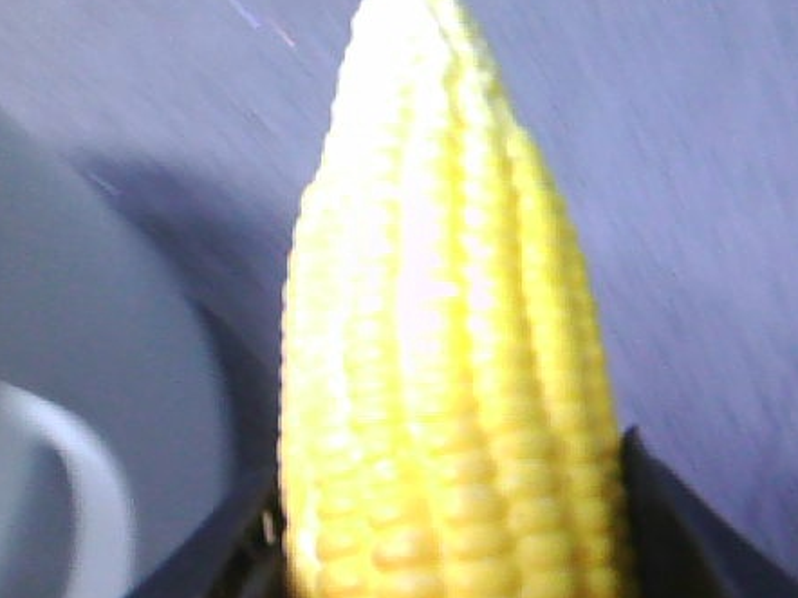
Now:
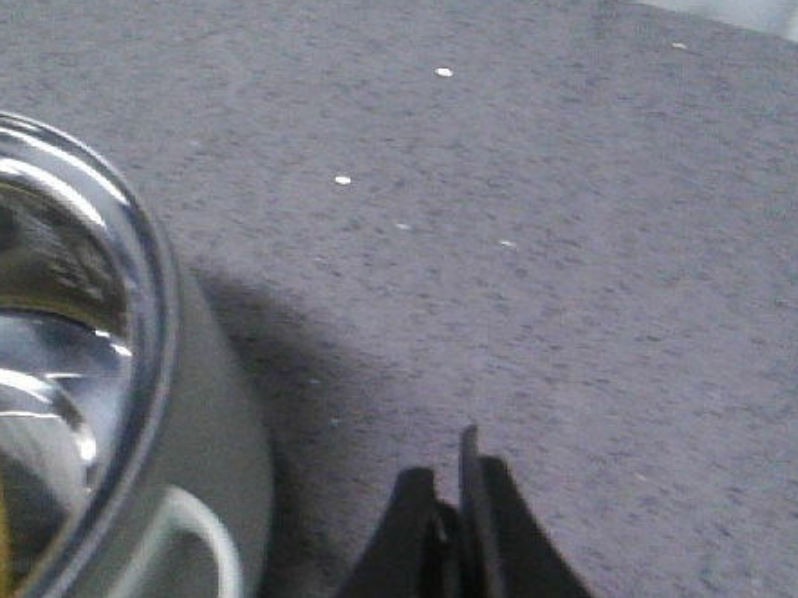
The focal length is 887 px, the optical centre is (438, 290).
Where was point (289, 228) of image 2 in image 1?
[195, 80]
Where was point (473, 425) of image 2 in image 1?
hidden
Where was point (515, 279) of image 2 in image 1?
hidden
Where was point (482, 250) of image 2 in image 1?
hidden
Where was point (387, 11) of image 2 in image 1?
out of view
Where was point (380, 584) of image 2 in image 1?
on the gripper
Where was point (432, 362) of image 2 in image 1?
hidden
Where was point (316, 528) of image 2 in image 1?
hidden
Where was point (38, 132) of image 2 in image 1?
out of view
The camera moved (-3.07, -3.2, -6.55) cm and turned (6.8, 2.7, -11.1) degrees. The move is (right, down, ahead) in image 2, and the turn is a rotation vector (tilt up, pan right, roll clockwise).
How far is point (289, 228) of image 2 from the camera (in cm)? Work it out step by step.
Same point in image 1: (195, 80)
Lens distortion: small
With the camera's turn undone = (195, 80) rotated by (-6.8, -2.7, 11.1) degrees = (191, 140)
Parallax in x = 191 - 289 = -98 px
Pixels from centre = 191 - 438 = -247 px
Depth = (focal length * move right - pixels from centre * move ahead) / parallax = (887 * (-3.07) - (-247) * (-6.55)) / (-98) = (-2723.09 - 1617.85) / (-98) = -4340.94 / (-98) = 44.3 cm
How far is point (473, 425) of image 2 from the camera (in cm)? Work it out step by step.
Same point in image 1: hidden, so can't triangulate
Estimated depth ≈ 37.2 cm
